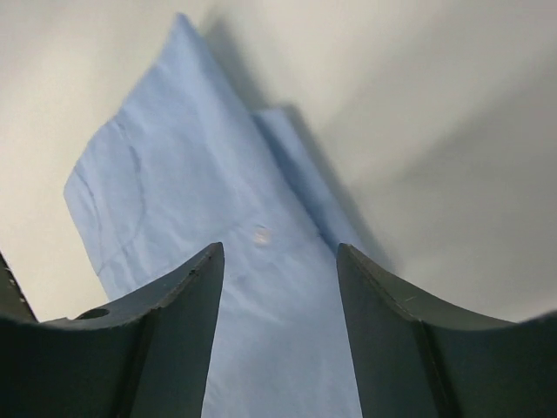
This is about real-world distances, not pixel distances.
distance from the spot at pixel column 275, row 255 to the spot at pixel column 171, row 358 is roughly 0.15 meters
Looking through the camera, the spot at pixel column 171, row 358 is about 0.08 meters away.
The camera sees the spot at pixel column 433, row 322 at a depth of 0.07 meters.
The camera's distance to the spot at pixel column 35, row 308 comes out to 0.43 meters.
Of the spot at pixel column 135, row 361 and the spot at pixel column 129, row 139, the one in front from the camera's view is the spot at pixel column 135, row 361.
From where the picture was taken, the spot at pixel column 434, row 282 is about 0.20 meters away.
